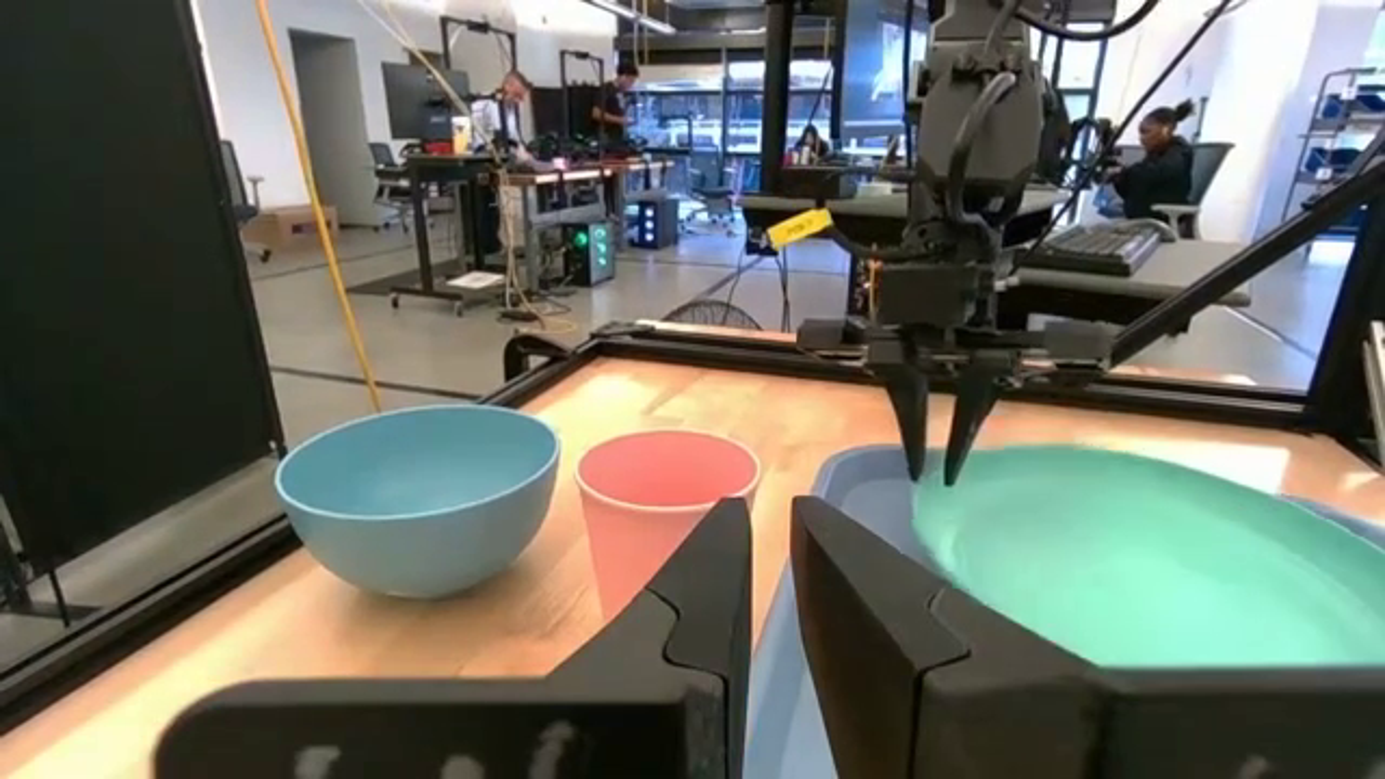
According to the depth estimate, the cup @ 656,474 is 343 millimeters from the camera.
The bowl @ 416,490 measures 128 millimeters across.
